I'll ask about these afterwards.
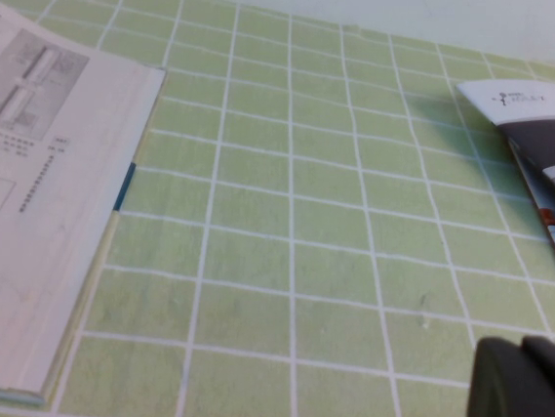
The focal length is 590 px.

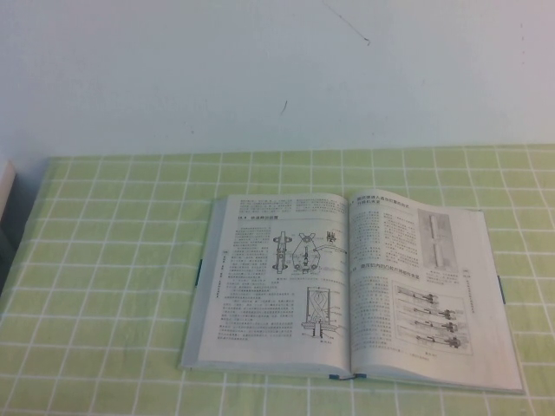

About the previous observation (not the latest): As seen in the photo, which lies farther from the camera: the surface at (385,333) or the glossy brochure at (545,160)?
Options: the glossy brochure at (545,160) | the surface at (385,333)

the glossy brochure at (545,160)

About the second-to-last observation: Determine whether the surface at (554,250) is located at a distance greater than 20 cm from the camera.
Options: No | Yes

Yes

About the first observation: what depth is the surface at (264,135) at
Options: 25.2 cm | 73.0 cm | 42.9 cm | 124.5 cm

42.9 cm

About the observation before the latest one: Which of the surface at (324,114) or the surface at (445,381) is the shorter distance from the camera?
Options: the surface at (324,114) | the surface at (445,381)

the surface at (445,381)

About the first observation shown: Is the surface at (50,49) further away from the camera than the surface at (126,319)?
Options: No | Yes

Yes

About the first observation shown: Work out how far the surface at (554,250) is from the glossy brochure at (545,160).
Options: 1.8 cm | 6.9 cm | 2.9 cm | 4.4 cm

6.9 cm

